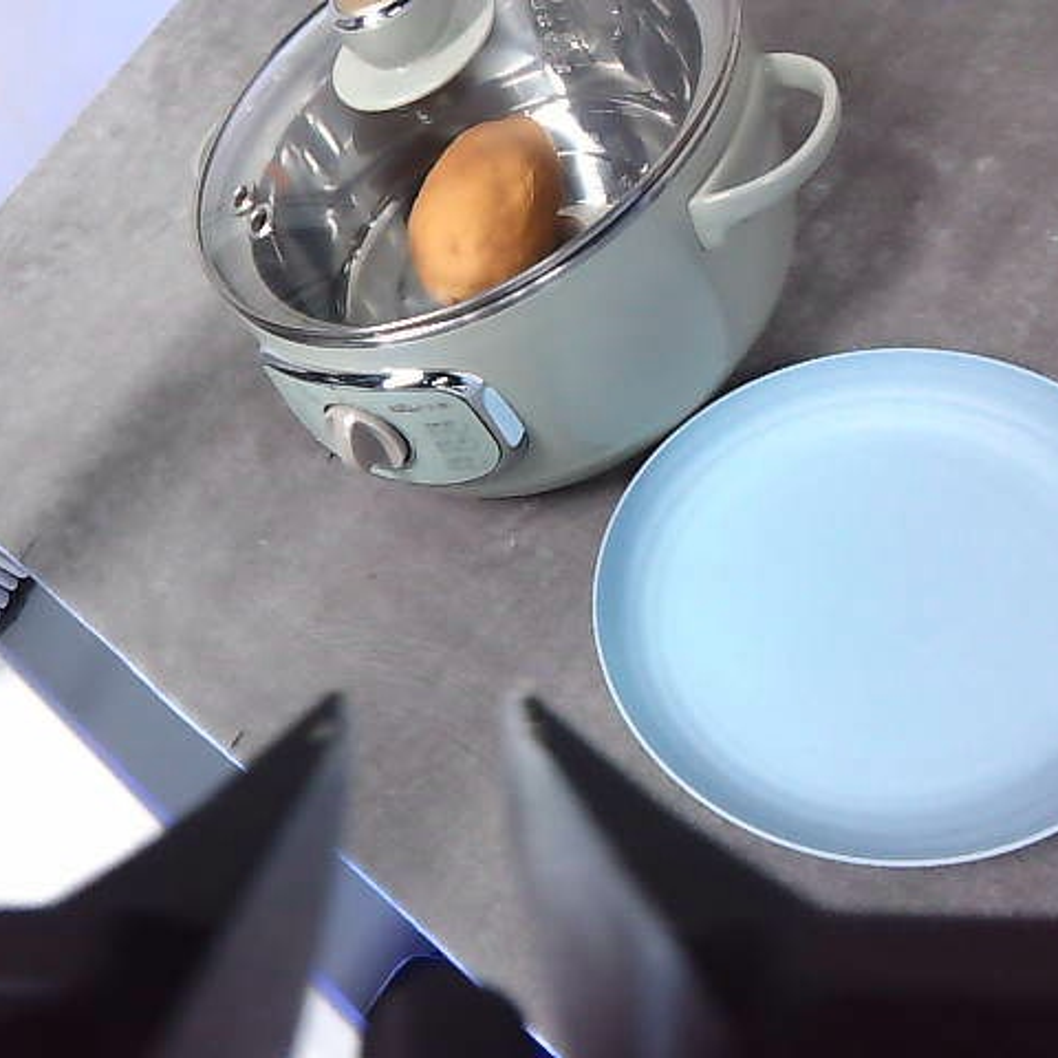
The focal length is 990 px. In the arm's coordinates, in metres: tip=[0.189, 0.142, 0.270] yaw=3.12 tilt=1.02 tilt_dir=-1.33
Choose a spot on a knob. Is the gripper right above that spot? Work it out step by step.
Knob: pixel (364, 441)
Spot straight below the gripper: (716, 1015)
Error right in the image ~ -0.096 m
Error up in the image ~ 0.202 m
Image right, in the arm's axes = (cos(yaw), sin(yaw)) = (cos(3.12), sin(3.12)) = (-1.000, 0.022)
Image up, in the arm's axes = (-sin(yaw), cos(yaw)) = (-0.022, -1.000)
Move = error right * image right + error up * image up = -0.096 * (-1.000, 0.022) + 0.202 * (-0.022, -1.000) = (0.092, -0.204) m
Target = tip + move = (0.189, 0.142) + (0.092, -0.204) = (0.281, -0.062) m
Distance to move = sqrt(0.092**2 + (-0.204)**2) = 0.224 m
Lined up (within 0.02 m)? 0.224 >= 0.02, so no
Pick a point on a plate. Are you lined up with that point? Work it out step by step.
Plate: pixel (856, 585)
Spot straight below the gripper: (716, 1015)
Error right in the image ~ 0.075 m
Error up in the image ~ 0.142 m
Image right, in the arm's axes = (cos(yaw), sin(yaw)) = (cos(3.12), sin(3.12)) = (-1.000, 0.022)
Image up, in the arm's axes = (-sin(yaw), cos(yaw)) = (-0.022, -1.000)
Move = error right * image right + error up * image up = 0.075 * (-1.000, 0.022) + 0.142 * (-0.022, -1.000) = (-0.078, -0.140) m
Target = tip + move = (0.189, 0.142) + (-0.078, -0.140) = (0.111, 0.002) m
Distance to move = sqrt((-0.078)**2 + (-0.140)**2) = 0.160 m
Lined up (within 0.02 m)? 0.160 >= 0.02, so no
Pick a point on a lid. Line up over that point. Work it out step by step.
Lid: pixel (311, 177)
Spot straight below the gripper: (716, 1015)
Error right in the image ~ -0.126 m
Error up in the image ~ 0.366 m
Image right, in the arm's axes = (cos(yaw), sin(yaw)) = (cos(3.12), sin(3.12)) = (-1.000, 0.022)
Image up, in the arm's axes = (-sin(yaw), cos(yaw)) = (-0.022, -1.000)
Move = error right * image right + error up * image up = -0.126 * (-1.000, 0.022) + 0.366 * (-0.022, -1.000) = (0.118, -0.369) m
Target = tip + move = (0.189, 0.142) + (0.118, -0.369) = (0.307, -0.227) m
Distance to move = sqrt(0.118**2 + (-0.369)**2) = 0.387 m
Lined up before moving (within 0.02 m)? 0.387 >= 0.02, so no
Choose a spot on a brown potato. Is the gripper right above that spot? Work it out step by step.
Brown potato: pixel (483, 225)
Spot straight below the gripper: (716, 1015)
Error right in the image ~ -0.038 m
Error up in the image ~ 0.291 m
Image right, in the arm's axes = (cos(yaw), sin(yaw)) = (cos(3.12), sin(3.12)) = (-1.000, 0.022)
Image up, in the arm's axes = (-sin(yaw), cos(yaw)) = (-0.022, -1.000)
Move = error right * image right + error up * image up = -0.038 * (-1.000, 0.022) + 0.291 * (-0.022, -1.000) = (0.032, -0.292) m
Target = tip + move = (0.189, 0.142) + (0.032, -0.292) = (0.221, -0.150) m
Distance to move = sqrt(0.032**2 + (-0.292)**2) = 0.294 m
Lined up (within 0.02 m)? 0.294 >= 0.02, so no
